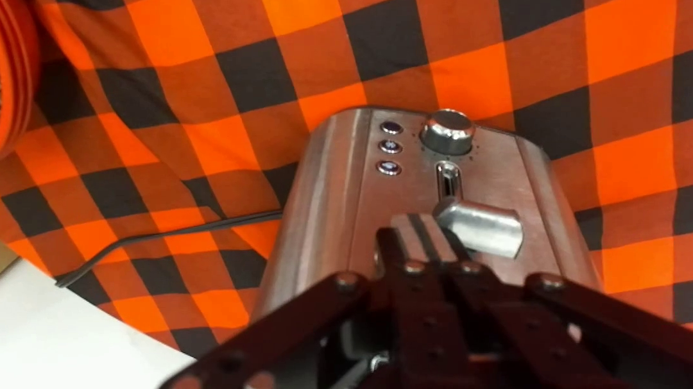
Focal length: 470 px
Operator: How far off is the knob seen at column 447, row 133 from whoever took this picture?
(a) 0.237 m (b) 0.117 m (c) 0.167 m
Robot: (a) 0.237 m
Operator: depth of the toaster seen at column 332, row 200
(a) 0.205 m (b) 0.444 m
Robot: (a) 0.205 m
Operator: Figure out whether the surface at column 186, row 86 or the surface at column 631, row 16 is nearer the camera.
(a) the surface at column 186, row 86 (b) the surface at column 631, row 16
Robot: (b) the surface at column 631, row 16
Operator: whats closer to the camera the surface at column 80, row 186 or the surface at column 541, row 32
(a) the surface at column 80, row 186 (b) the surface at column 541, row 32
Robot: (b) the surface at column 541, row 32
